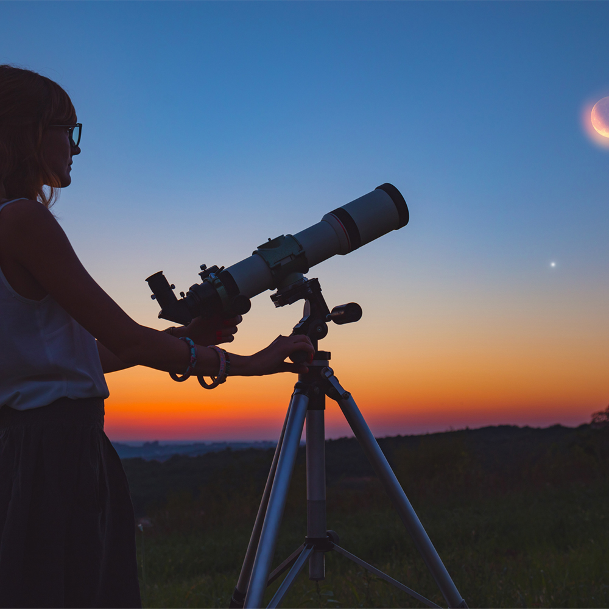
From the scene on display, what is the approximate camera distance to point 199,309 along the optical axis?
2.45 metres

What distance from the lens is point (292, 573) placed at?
216 cm

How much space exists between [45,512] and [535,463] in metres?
9.78

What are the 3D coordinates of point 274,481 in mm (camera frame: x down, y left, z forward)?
(688, 117, 2014)

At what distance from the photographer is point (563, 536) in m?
5.41

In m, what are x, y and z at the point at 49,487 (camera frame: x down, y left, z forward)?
(0.53, 0.74, 1.50)

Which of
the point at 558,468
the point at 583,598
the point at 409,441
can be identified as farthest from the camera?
the point at 409,441

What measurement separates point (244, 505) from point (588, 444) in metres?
6.72

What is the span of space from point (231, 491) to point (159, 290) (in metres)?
7.89

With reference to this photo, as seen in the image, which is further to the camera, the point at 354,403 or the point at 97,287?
the point at 354,403

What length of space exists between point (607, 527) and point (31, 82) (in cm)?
628

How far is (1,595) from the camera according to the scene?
55.3 inches

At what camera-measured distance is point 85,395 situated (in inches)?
60.9

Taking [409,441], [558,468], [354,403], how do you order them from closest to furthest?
[354,403]
[558,468]
[409,441]

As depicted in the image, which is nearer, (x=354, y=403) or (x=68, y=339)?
(x=68, y=339)

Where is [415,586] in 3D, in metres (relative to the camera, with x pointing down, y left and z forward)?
(2.06, -0.81, 3.78)

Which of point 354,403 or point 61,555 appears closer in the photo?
point 61,555

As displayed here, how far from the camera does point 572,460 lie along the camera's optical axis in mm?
9445

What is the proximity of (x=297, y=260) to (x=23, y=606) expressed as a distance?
5.78ft

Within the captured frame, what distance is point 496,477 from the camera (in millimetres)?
8773

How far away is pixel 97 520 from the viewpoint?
154cm

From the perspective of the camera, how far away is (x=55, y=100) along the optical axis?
1651mm

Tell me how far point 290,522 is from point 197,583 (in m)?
2.85
